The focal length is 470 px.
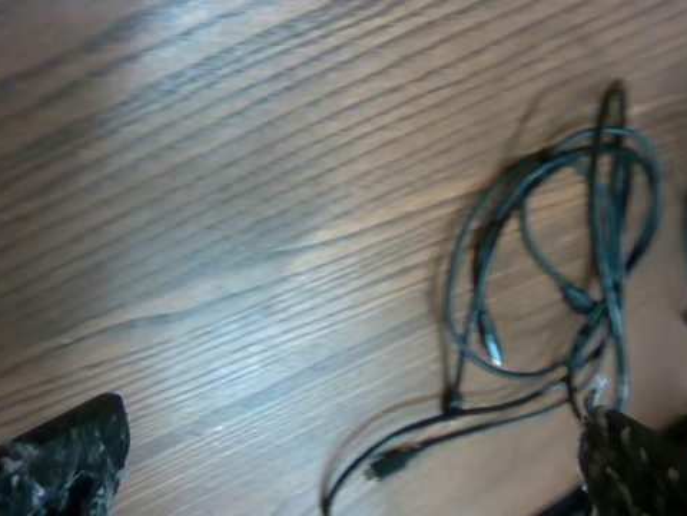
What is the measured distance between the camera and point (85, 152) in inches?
6.58

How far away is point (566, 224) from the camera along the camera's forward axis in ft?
0.924

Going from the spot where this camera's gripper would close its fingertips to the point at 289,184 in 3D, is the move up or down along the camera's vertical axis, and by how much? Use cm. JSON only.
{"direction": "up", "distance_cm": 6.6}

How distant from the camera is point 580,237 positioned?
293 millimetres

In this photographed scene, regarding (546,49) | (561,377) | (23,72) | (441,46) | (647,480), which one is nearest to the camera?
(647,480)

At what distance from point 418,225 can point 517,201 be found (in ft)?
0.212

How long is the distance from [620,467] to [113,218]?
177 millimetres

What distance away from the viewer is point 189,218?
191 millimetres

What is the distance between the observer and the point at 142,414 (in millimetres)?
220

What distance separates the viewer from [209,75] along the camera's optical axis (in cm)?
17.2

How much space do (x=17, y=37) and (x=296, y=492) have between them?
263 millimetres

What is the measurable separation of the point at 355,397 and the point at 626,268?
0.213 metres

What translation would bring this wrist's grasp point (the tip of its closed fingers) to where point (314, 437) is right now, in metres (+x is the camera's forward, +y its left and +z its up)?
(0.176, 0.020, -0.071)

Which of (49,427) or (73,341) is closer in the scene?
(49,427)

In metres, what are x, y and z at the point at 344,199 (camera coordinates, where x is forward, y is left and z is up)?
(0.215, -0.001, 0.027)

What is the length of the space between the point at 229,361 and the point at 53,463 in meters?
0.154

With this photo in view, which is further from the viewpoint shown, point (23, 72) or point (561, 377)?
point (561, 377)

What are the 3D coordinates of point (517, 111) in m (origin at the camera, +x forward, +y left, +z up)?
(0.233, -0.089, 0.075)

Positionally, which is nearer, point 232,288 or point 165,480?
point 232,288

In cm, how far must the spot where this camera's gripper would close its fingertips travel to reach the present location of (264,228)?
12.5

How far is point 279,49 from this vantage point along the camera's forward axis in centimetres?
17.8

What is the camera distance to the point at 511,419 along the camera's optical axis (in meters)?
0.347

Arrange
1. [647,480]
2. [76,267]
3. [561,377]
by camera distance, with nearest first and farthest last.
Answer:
[647,480] < [76,267] < [561,377]

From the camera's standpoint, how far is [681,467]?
66 mm

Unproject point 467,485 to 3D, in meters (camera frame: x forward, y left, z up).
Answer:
(0.361, -0.098, -0.179)

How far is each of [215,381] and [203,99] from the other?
0.430 feet

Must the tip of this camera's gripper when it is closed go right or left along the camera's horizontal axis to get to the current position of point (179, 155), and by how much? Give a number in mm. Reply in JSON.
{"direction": "left", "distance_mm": 65}
